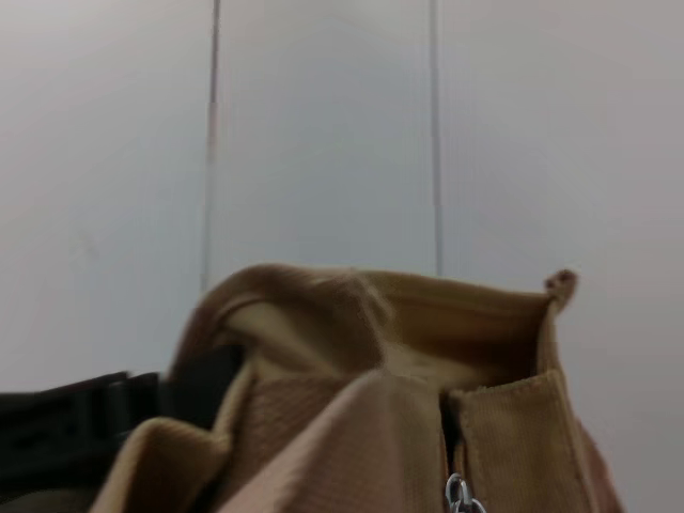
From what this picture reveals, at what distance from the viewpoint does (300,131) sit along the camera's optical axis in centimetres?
78.9

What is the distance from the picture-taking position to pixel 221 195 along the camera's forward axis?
87.9 cm

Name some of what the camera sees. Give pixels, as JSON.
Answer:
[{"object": "silver ring", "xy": [457, 495]}]

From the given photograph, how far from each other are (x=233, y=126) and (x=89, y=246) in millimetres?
244

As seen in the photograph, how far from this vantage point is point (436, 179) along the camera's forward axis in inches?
24.99

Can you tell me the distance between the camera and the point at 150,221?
2.843 ft

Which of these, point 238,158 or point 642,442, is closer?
point 642,442

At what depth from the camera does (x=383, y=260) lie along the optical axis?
2.179 ft

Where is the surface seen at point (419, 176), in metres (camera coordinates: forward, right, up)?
(0.650, 0.071, 0.082)

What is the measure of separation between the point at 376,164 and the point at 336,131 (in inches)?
3.24

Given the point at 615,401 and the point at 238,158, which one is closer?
the point at 615,401

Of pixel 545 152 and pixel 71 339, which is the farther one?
pixel 71 339

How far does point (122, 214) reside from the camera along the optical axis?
2.771ft

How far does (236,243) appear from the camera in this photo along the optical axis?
84.3 centimetres

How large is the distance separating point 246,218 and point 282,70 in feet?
0.641

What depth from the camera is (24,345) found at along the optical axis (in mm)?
755

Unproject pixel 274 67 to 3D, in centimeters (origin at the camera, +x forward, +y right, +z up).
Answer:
(84.1, -9.7, 24.6)

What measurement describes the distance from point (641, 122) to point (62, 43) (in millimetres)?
683
